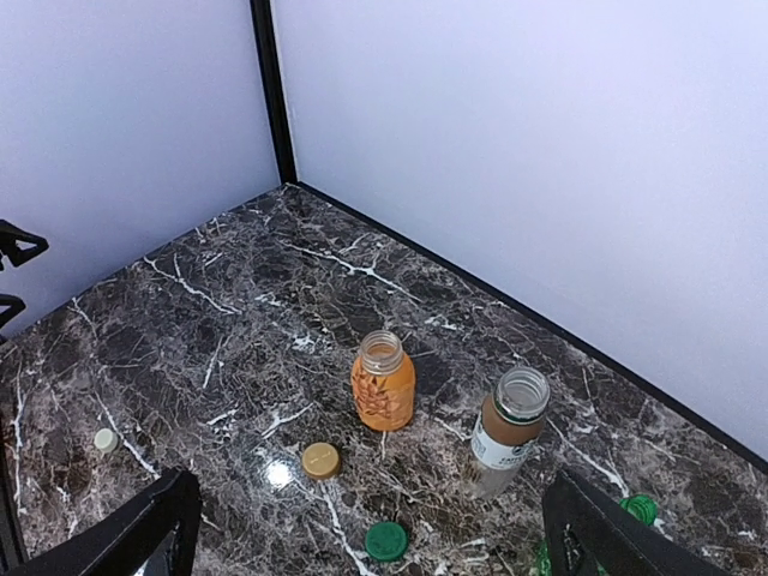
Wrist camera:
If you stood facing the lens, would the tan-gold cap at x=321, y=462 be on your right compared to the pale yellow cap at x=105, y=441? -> no
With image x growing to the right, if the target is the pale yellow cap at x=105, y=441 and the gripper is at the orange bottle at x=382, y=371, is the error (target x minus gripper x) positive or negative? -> negative
